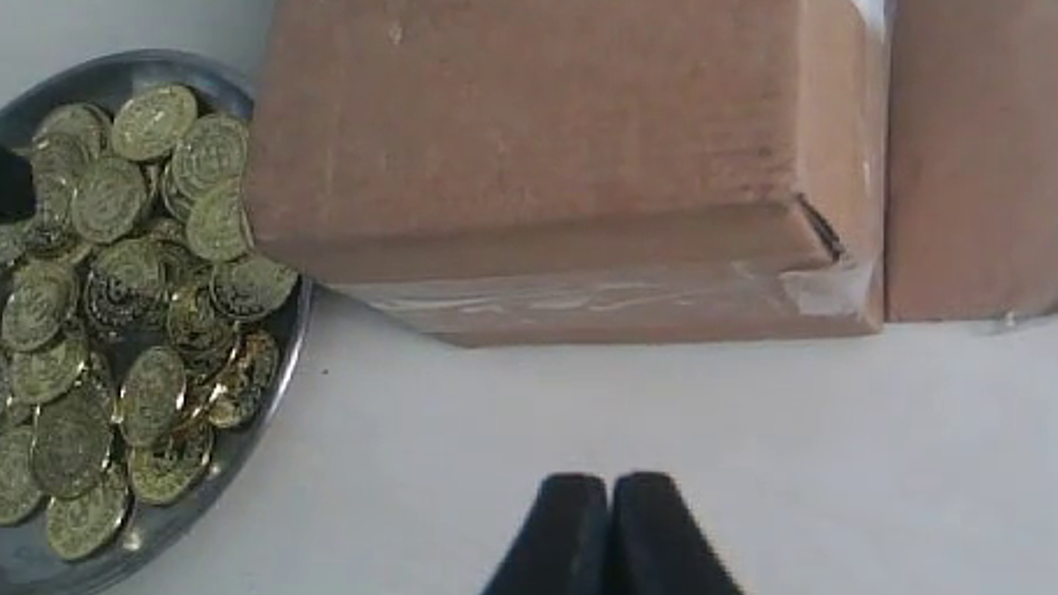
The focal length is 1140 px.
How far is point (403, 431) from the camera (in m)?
0.363
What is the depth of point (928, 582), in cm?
29.1
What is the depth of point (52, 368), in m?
0.411
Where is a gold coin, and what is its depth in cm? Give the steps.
Location: (149, 124)
Edges: (126, 156), (177, 87)
Size in the image = sqrt((177 - 126)**2 + (156 - 87)**2) = 86 px
Real size ~ 3.2 cm
Distance = focal length * real size / size in the image = 1140 * 3.2 / 86 = 42.4 cm
